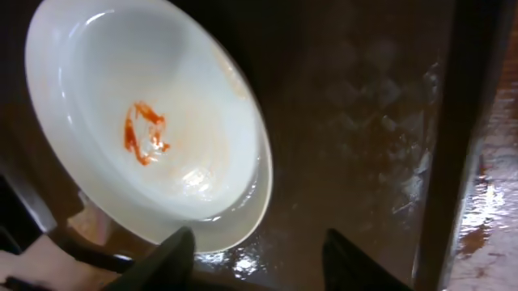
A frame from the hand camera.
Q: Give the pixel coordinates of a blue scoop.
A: can't see any blue scoop
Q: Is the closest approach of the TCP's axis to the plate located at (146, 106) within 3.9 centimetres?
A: nope
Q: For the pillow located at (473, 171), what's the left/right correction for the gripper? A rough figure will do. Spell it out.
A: not in this picture
